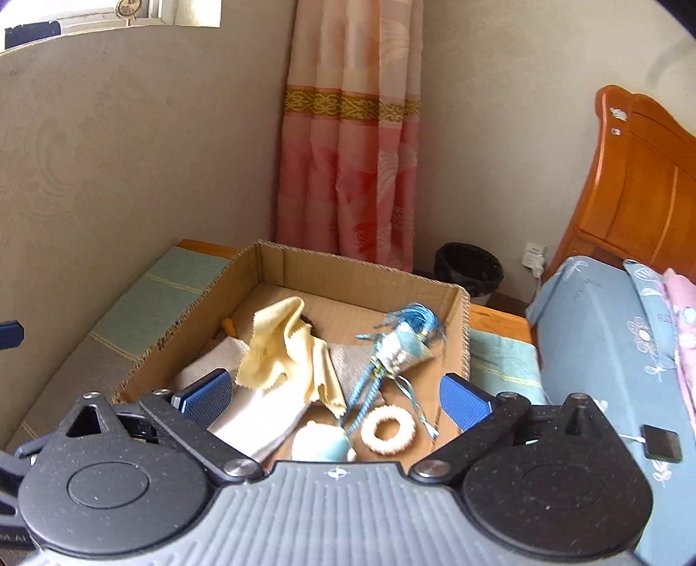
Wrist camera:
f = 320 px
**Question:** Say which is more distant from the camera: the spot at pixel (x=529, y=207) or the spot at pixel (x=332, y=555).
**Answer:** spot at pixel (x=529, y=207)

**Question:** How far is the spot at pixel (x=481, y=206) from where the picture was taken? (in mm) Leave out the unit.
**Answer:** 1050

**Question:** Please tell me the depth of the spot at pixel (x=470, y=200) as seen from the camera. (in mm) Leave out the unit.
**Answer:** 1050

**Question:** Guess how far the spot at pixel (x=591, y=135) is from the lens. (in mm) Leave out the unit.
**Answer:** 742

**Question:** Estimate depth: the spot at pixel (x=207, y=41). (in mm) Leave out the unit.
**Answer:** 360

